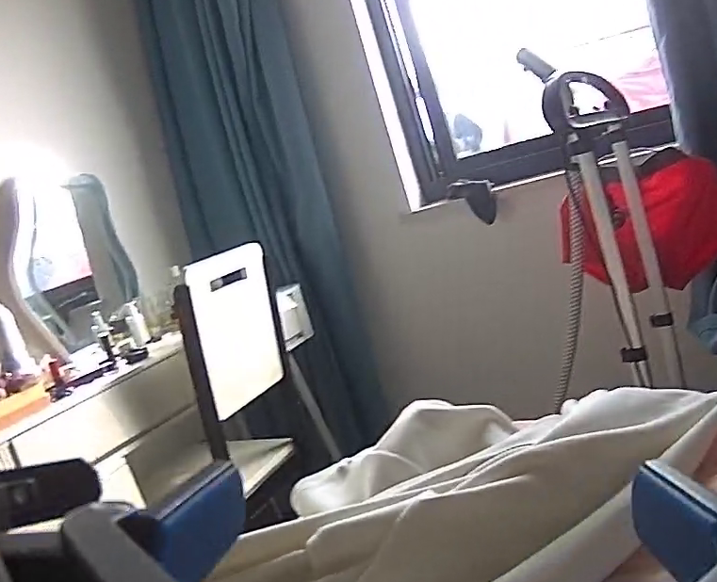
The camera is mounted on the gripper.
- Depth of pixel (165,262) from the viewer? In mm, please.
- 2459 millimeters.
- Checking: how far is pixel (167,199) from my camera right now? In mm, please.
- 2528 millimeters.
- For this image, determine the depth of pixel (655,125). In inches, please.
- 67.8 inches.
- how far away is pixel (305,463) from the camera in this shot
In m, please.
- 2.105 meters.
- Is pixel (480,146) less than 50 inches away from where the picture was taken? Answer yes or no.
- No.
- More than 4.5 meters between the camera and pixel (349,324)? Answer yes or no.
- No.
